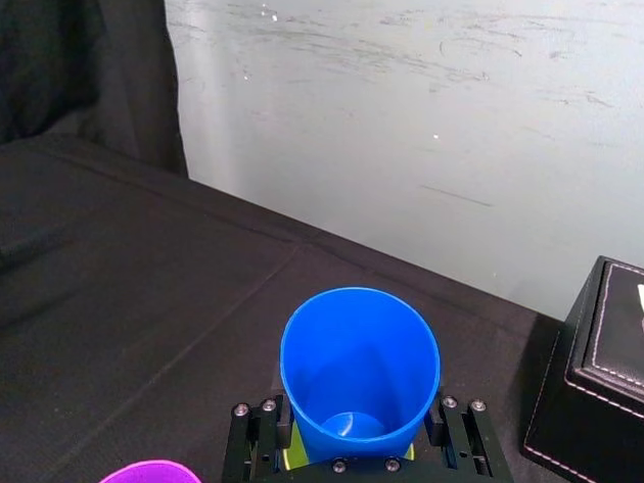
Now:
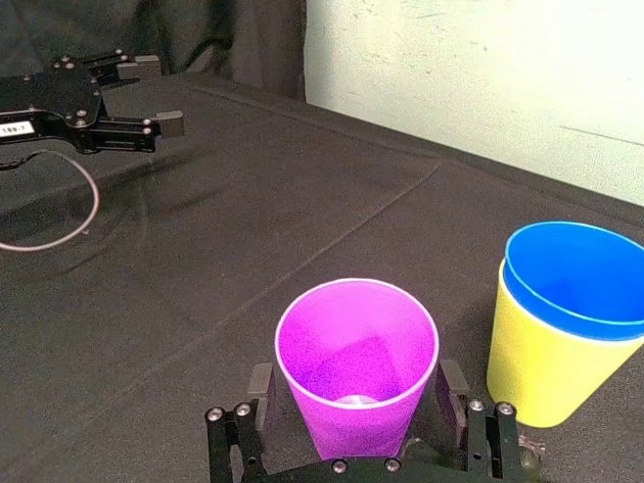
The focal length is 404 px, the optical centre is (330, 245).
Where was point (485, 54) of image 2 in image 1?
[350, 120]
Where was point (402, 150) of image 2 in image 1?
[263, 233]
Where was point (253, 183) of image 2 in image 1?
[106, 283]
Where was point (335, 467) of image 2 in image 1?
on the gripper
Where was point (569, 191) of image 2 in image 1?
[408, 274]
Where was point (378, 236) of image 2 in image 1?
[227, 342]
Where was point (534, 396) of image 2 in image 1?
out of view
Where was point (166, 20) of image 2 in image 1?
[18, 82]
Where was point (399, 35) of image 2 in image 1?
[273, 96]
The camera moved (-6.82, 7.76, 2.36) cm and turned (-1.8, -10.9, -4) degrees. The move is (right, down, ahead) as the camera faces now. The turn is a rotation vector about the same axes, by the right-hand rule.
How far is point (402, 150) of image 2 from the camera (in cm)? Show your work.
Same point in image 1: (263, 233)
Lens distortion: small
With the camera's turn undone = (263, 233) rotated by (1.8, 10.9, 4) degrees = (342, 219)
Parallax in y = 219 − 150 = 69 px
Pixels from centre = 219 − 245 = -26 px
Depth = (focal length × move down − pixels from centre × move ahead) / parallax = (404 × 7.76 − (-26) × 2.36) / 69 = (3135.04 − (-61.36)) / 69 = 3196.4 / 69 = 46.3 cm
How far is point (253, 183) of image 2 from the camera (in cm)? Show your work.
Same point in image 1: (106, 283)
Lens distortion: small
With the camera's turn undone = (106, 283) rotated by (1.8, 10.9, 4) degrees = (197, 256)
Parallax in y = 256 − 183 = 73 px
Pixels from centre = 256 − 245 = 11 px
Depth = (focal length × move down − pixels from centre × move ahead) / parallax = (404 × 7.76 − 11 × 2.36) / 73 = (3135.04 − 25.96) / 73 = 3109.08 / 73 = 42.6 cm
